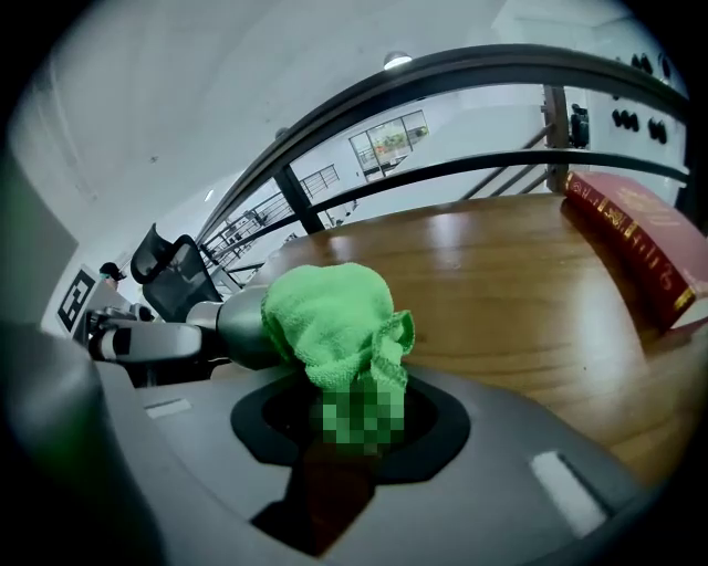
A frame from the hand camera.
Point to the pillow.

This image doesn't seem to have a pillow in it.

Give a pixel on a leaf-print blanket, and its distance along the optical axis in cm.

I can't spot any leaf-print blanket.

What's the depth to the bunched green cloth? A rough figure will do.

That's 8 cm.

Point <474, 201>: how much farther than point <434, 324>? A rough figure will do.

Point <474, 201> is farther by 12 cm.

